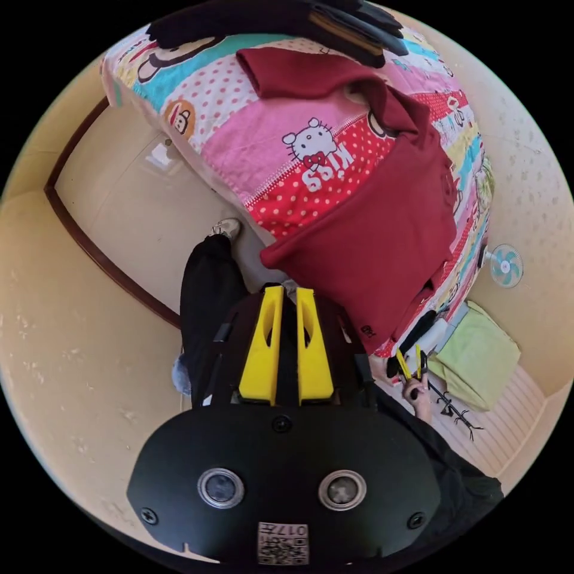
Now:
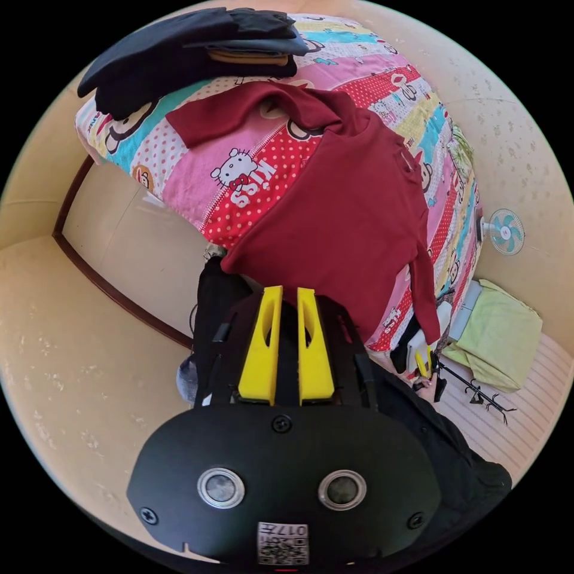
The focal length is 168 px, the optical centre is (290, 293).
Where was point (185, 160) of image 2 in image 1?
[251, 109]
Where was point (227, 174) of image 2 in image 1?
[303, 145]
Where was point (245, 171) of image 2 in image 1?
[324, 149]
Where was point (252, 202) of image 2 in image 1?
[323, 189]
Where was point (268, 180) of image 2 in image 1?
[344, 169]
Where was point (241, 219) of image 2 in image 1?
[308, 205]
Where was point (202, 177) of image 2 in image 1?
[271, 138]
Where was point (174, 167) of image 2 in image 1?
[233, 114]
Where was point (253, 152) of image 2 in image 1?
[335, 131]
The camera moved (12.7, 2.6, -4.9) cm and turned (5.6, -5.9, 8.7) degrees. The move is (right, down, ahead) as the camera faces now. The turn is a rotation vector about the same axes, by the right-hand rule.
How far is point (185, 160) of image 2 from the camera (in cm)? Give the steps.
In image 1: (251, 109)
Lens distortion: too large to triangulate
Depth ~ 21.9 cm
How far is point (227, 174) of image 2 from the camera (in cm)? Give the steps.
In image 1: (303, 145)
Lens distortion: too large to triangulate
Depth ~ 25.6 cm
